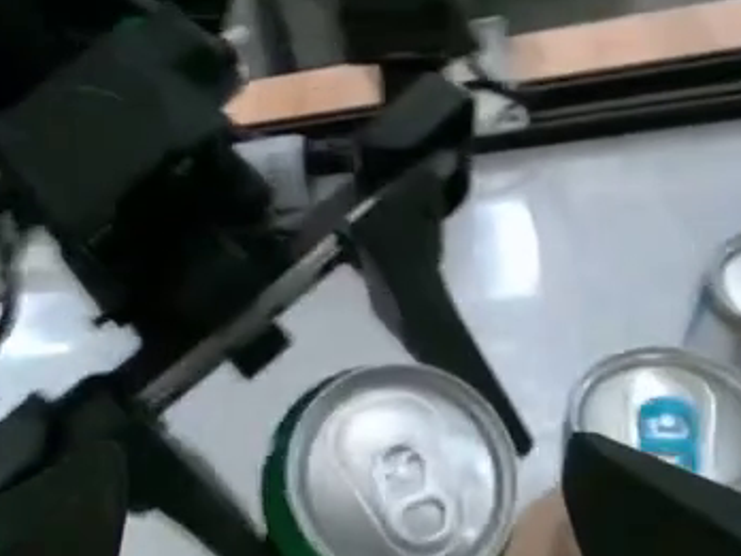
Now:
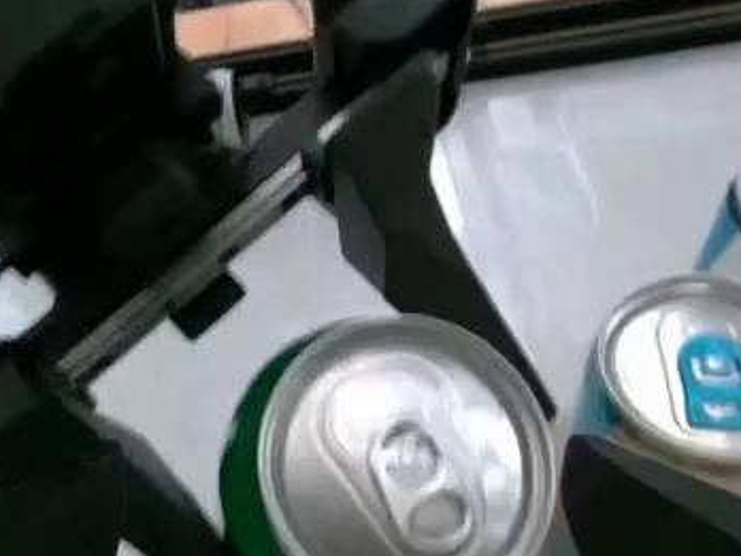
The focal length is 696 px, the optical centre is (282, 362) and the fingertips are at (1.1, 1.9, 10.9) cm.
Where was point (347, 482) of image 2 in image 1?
[356, 490]
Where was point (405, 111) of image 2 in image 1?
[413, 202]
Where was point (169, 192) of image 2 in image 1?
[227, 264]
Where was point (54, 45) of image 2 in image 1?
[151, 170]
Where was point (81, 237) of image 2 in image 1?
[161, 297]
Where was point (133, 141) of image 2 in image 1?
[203, 224]
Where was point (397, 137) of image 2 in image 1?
[406, 222]
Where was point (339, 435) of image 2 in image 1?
[350, 454]
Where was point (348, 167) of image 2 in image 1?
[368, 245]
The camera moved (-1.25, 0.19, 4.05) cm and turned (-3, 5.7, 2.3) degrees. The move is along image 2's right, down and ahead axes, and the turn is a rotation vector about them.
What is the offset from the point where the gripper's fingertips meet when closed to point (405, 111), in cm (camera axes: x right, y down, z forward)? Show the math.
Same point in image 1: (413, 202)
Lens distortion: small
Without the rotation = (413, 202) rotated by (3, -5.7, -2.3) degrees = (336, 162)
Disparity in x = 336 - 405 = -69 px
Pixels from centre = 336 - 282 = 54 px
Depth = (focal length × move right - pixels from centre × move ahead) / disparity = (696 × (-1.25) - 54 × 4.05) / (-69) = (-870 - 218.7) / (-69) = -1088.7 / (-69) = 15.8 cm
Right of the camera = (x - centre x) × depth / focal length = (405 - 282) × 15.8 / 696 = 2.8 cm
Down from the camera = (y - centre y) × depth / focal length = (111 - 362) × 15.8 / 696 = -5.7 cm
Offset = (right, down, depth) - fingertips = (2.8, -5.7, 15.8) - (1.1, 1.9, 10.9) = (1.7, -7.6, 4.9) cm
Between the fingers? no
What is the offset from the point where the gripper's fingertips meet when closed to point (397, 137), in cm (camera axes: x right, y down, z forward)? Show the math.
Same point in image 1: (406, 222)
Lens distortion: small
Without the rotation = (406, 222) rotated by (3, -5.7, -2.3) degrees = (330, 182)
Disparity in x = 330 - 397 = -67 px
Pixels from centre = 330 - 282 = 48 px
Depth = (focal length × move right - pixels from centre × move ahead) / disparity = (696 × (-1.25) - 48 × 4.05) / (-67) = (-870 - 194.4) / (-67) = -1064.4 / (-67) = 15.9 cm
Right of the camera = (x - centre x) × depth / focal length = (397 - 282) × 15.9 / 696 = 2.6 cm
Down from the camera = (y - centre y) × depth / focal length = (137 - 362) × 15.9 / 696 = -5.1 cm
Offset = (right, down, depth) - fingertips = (2.6, -5.1, 15.9) - (1.1, 1.9, 10.9) = (1.5, -7.0, 5.0) cm
Between the fingers? no
